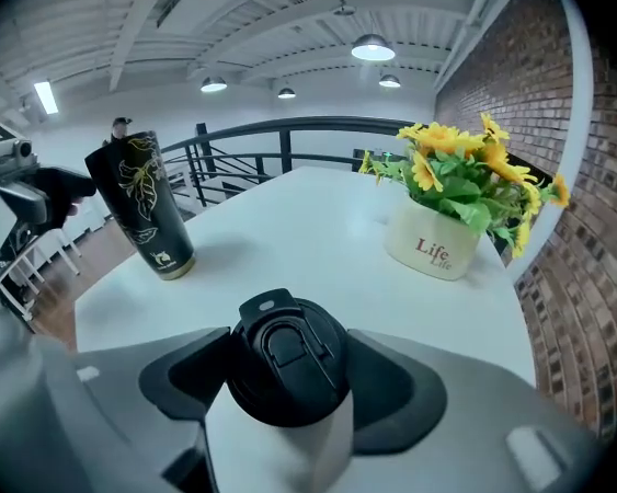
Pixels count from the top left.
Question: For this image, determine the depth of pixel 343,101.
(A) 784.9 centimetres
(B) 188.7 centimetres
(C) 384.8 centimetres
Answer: (C)

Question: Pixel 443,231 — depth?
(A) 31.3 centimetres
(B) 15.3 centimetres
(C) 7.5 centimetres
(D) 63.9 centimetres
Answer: (B)

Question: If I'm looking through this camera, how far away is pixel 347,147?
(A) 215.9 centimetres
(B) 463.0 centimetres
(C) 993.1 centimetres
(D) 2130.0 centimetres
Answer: (B)

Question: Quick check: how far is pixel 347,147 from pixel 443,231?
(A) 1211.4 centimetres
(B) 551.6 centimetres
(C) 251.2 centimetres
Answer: (B)

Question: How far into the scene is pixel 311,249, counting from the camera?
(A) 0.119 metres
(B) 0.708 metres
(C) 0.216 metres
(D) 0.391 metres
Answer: (C)

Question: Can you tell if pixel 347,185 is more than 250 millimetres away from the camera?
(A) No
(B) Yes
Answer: (B)

